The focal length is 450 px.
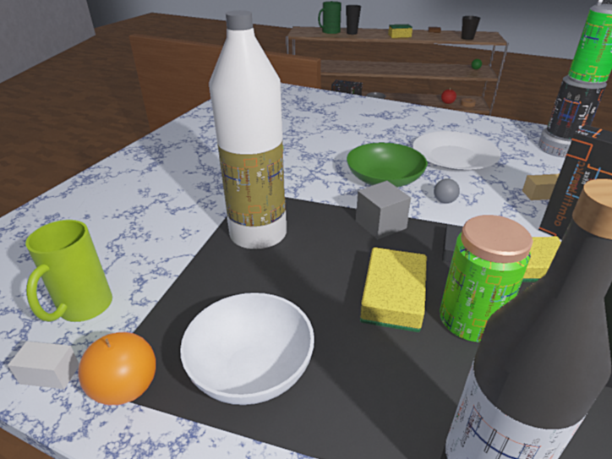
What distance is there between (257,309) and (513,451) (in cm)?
30.9

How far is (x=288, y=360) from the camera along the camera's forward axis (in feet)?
1.640

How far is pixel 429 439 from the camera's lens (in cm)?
43.2

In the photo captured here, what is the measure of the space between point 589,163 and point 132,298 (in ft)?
2.089

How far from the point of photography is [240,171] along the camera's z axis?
597 millimetres

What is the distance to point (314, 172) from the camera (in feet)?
2.825

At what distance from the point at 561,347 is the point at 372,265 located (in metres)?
0.340

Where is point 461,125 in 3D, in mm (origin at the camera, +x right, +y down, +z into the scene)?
(354, -237, 1032)

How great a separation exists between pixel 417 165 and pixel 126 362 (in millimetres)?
605

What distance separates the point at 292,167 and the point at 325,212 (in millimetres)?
166

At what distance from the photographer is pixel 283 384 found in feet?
1.410

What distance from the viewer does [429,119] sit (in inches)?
41.73

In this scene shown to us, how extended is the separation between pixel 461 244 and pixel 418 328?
12.0cm

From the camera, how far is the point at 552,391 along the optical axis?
0.262 metres

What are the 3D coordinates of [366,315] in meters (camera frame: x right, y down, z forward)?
(0.073, 0.104, 0.543)

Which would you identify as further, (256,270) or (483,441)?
(256,270)

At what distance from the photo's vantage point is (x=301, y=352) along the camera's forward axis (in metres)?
0.492

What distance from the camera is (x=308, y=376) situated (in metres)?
0.492

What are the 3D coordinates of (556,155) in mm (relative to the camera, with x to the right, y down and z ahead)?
(503, -148, 902)
